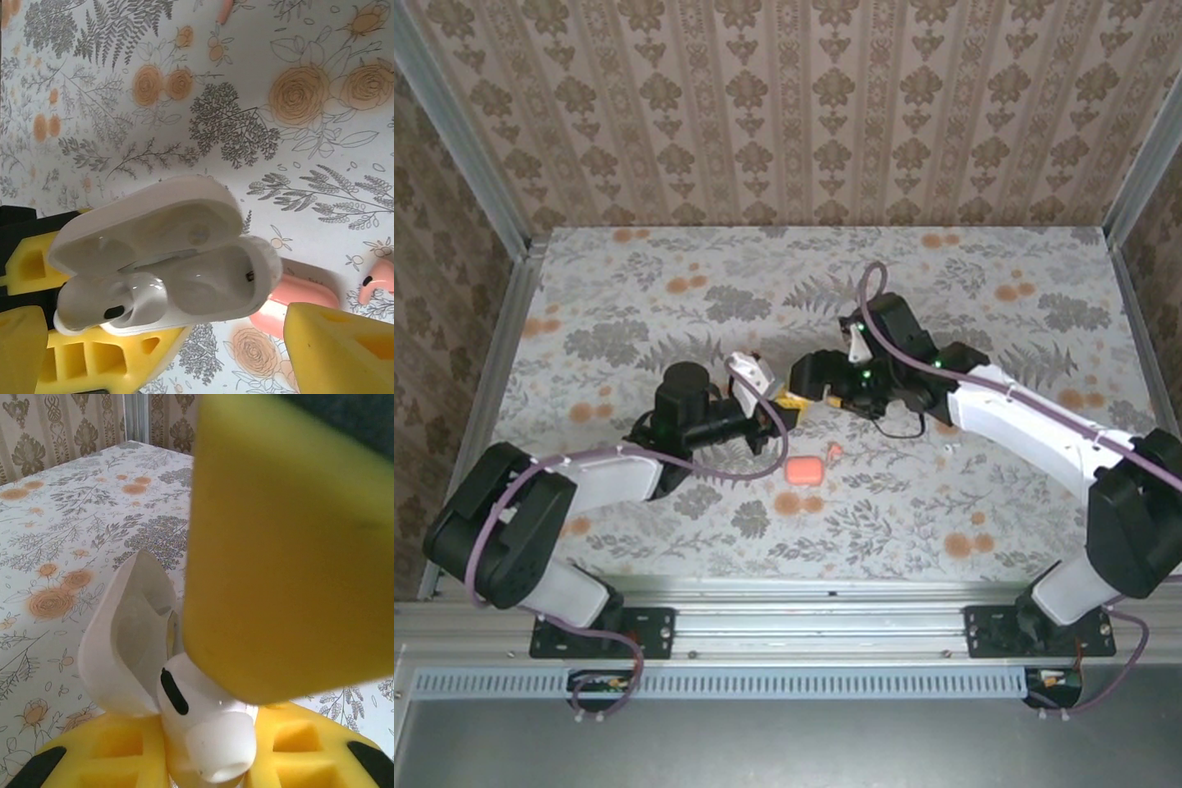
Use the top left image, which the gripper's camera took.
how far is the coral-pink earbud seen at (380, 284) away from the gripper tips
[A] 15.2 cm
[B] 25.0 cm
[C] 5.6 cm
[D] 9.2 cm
[A]
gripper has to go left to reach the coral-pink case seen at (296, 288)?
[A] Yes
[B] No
[B]
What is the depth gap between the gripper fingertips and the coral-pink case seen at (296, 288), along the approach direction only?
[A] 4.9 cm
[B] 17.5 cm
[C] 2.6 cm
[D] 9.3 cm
[D]
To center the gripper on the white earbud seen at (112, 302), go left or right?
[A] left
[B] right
[A]
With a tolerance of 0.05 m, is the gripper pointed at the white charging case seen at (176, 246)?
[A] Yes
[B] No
[A]
